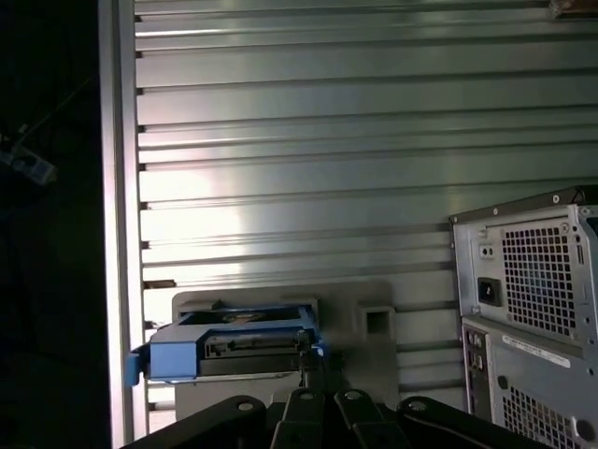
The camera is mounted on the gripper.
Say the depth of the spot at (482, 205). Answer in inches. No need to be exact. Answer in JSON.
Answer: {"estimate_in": 15}
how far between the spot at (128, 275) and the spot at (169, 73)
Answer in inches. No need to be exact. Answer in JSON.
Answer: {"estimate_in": 8}
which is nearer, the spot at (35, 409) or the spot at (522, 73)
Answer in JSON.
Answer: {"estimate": "spot at (522, 73)"}
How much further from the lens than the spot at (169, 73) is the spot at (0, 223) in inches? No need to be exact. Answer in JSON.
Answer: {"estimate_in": 31}
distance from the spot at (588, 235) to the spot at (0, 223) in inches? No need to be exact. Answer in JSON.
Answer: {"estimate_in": 58}
